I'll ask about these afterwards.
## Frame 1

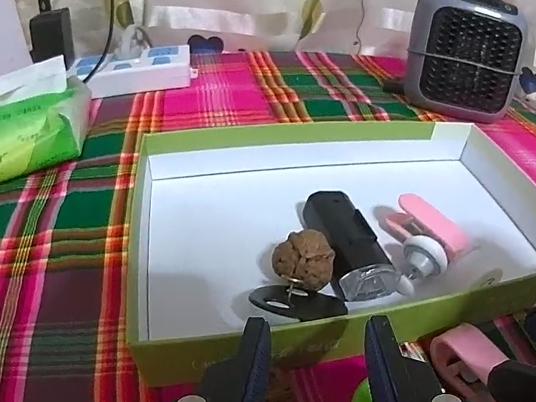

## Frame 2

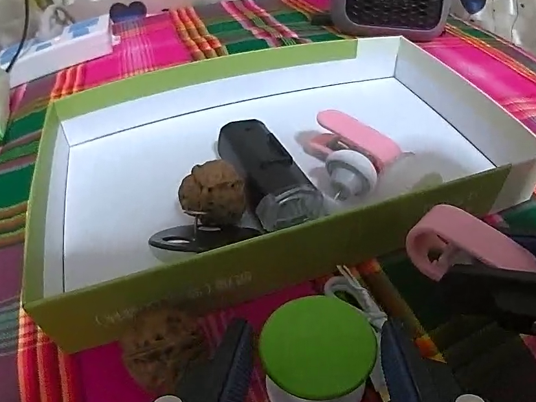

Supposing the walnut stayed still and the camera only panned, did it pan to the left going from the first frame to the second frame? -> no
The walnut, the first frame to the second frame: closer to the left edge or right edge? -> left edge
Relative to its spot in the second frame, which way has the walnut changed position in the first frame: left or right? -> right
